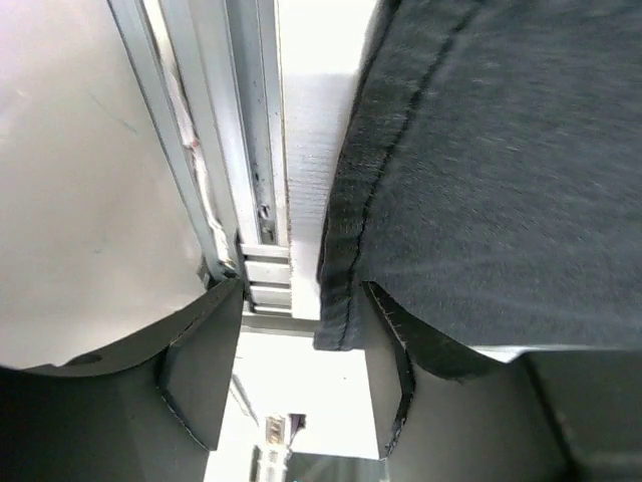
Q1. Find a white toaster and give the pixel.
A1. I can't tell, because I don't see any white toaster.

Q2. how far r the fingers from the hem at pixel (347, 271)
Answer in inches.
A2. 0.7 in

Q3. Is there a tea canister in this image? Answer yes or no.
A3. no

